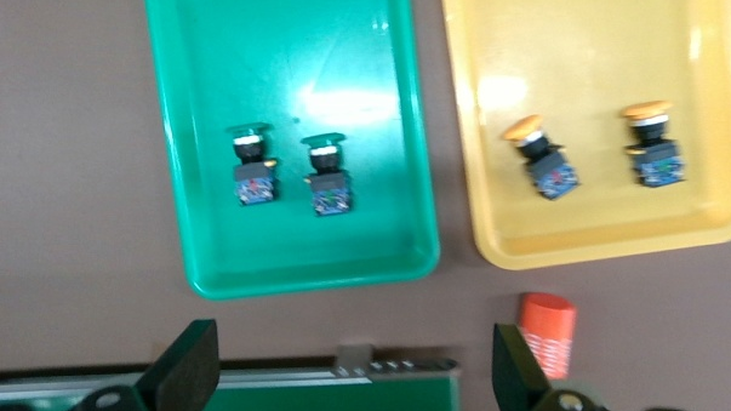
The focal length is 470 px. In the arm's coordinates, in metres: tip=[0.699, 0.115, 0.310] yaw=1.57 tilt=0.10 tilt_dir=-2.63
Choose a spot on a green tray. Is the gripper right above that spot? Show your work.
Green tray: at (289, 35)
Going straight down, the gripper lands at: (392, 213)
Gap right in the image ≈ -0.101 m
Gap up in the image ≈ 0.180 m
Image right, in the arm's axes = (cos(yaw), sin(yaw)) = (cos(1.57), sin(1.57)) = (0.001, 1.000)
Image up, in the arm's axes = (-sin(yaw), cos(yaw)) = (-1.000, 0.001)
Move = gap right * image right + gap up * image up = -0.101 * (0.001, 1.000) + 0.180 * (-1.000, 0.001) = (-0.180, -0.101) m
Target = tip + move = (0.699, 0.115) + (-0.180, -0.101) = (0.519, 0.014) m
Distance to move = sqrt((-0.180)^2 + (-0.101)^2) = 0.206 m
Lined up (within 0.02 m)? 0.206 >= 0.02, so no
